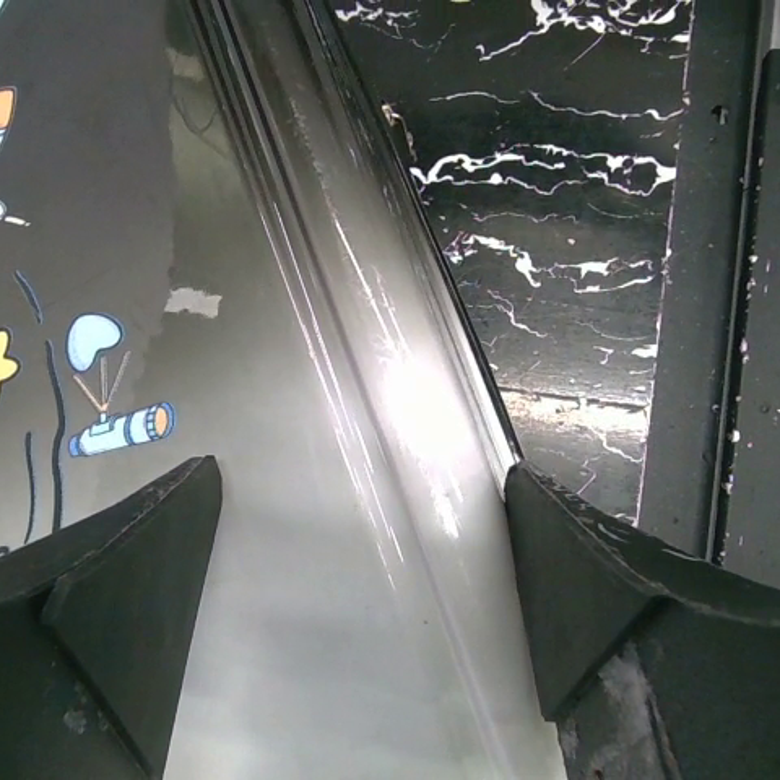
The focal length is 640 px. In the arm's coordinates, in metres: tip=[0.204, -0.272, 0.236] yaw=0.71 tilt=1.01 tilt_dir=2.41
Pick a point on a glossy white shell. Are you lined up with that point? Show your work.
Glossy white shell: pixel (333, 489)
Spot straight below the gripper: (358, 477)
Offset right in the picture ~ -0.004 m
Offset up in the picture ~ -0.003 m
Picture right, in the arm's axes = (cos(yaw), sin(yaw)) = (cos(0.71), sin(0.71)) = (0.758, 0.652)
Picture up, in the arm's axes = (-sin(yaw), cos(yaw)) = (-0.652, 0.758)
Move = offset right * picture right + offset up * picture up = -0.004 * (0.758, 0.652) + (-0.003) * (-0.652, 0.758) = (-0.001, -0.005) m
Goal = tip + move = (0.204, -0.272) + (-0.001, -0.005) = (0.203, -0.277) m
Distance to move = sqrt((-0.001)**2 + (-0.005)**2) = 0.005 m
Lined up (within 0.02 m)? 0.005 < 0.02, so yes
